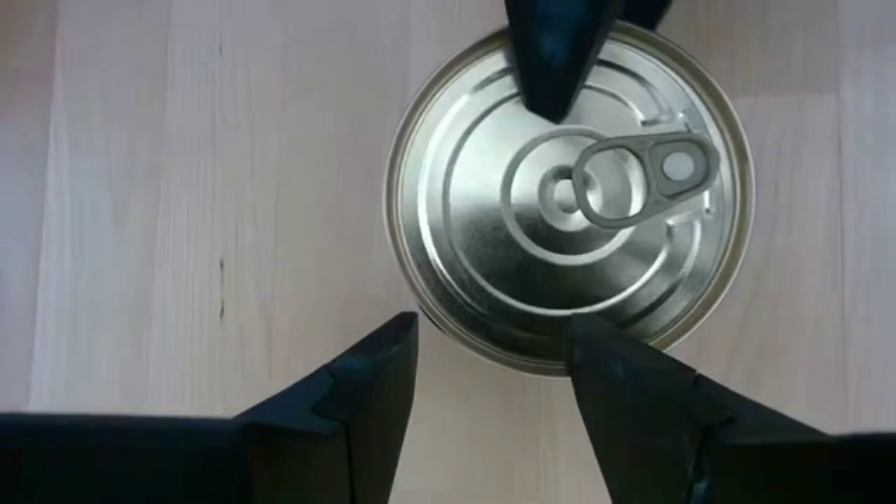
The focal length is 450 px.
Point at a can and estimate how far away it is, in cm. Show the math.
Position in the image: (501, 179)
Edge pixels: (385, 213), (752, 187)
Apparent size = √((752 − 385)² + (213 − 187)²) = 368 px
Real size ≈ 7.9 cm
Depth = focal length × real size ÷ apparent size = 450 × 7.9 ÷ 368 = 9.7 cm
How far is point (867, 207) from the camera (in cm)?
12.5
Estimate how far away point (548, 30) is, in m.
0.082
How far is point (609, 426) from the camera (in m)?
0.085
